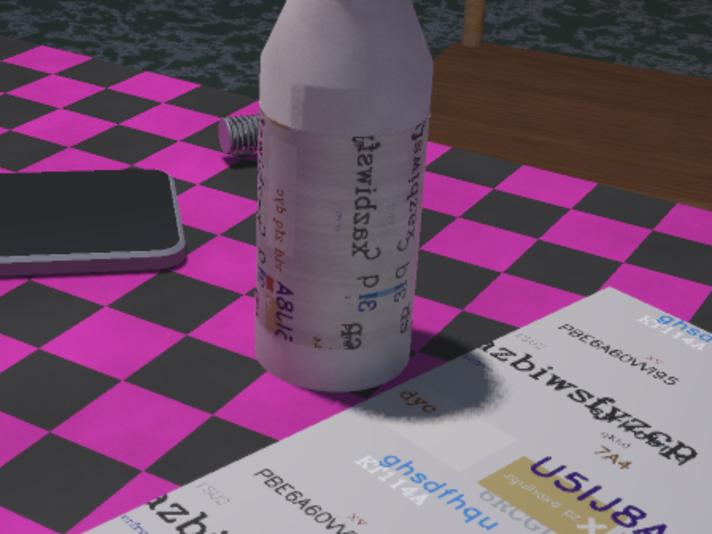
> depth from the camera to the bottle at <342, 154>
about 0.374 m
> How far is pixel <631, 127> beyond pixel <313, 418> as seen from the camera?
about 1.188 m
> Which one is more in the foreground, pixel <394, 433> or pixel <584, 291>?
pixel <394, 433>
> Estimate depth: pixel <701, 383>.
about 0.426 m
